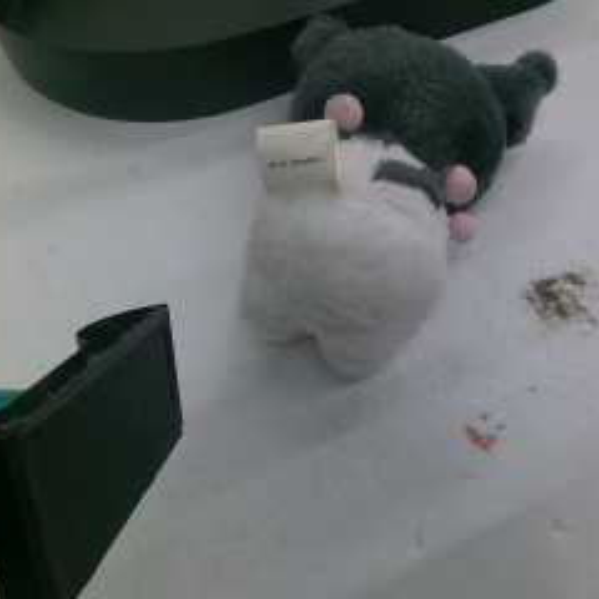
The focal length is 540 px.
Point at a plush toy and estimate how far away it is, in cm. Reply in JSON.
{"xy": [345, 263], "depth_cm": 11.4}
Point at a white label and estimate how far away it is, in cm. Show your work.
Pixel: (293, 146)
Edges: (258, 158), (335, 158)
Apparent size = 335 − 258 = 77 px
Physical size ≈ 1.7 cm
Distance = focal length × physical size ÷ apparent size = 540 × 1.7 ÷ 77 = 11.9 cm
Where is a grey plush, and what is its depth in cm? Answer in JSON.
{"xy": [448, 106], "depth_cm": 14.3}
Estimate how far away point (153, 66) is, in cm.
18.6
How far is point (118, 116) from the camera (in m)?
0.20
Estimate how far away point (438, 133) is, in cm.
14.1
